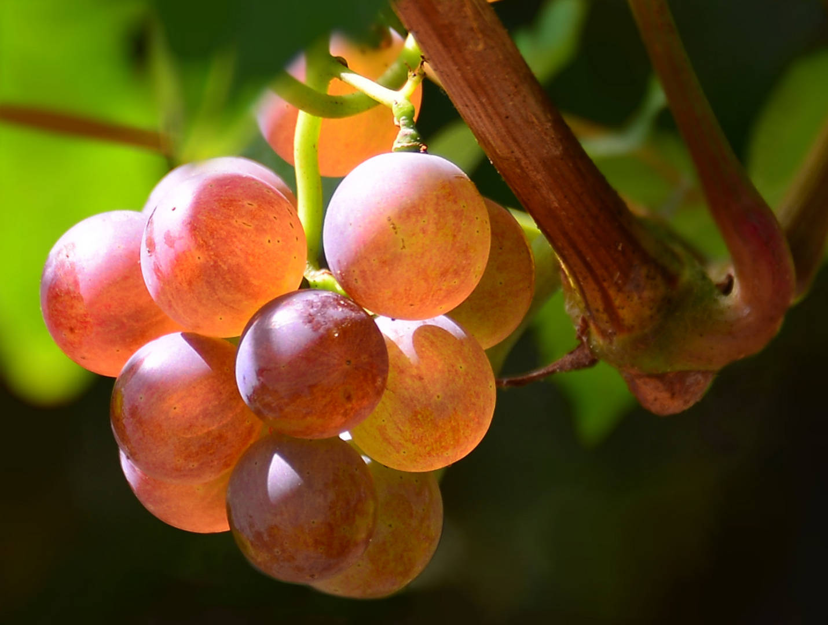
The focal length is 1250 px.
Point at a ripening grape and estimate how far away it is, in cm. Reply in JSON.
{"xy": [407, 235], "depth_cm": 12.5}
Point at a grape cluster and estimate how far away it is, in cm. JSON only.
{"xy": [296, 355], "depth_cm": 12.5}
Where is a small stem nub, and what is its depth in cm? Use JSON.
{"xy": [553, 367], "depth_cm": 15.0}
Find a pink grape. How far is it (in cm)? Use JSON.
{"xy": [222, 251], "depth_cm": 13.1}
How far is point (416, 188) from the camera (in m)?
0.124
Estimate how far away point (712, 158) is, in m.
0.147
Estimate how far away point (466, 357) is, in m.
0.135
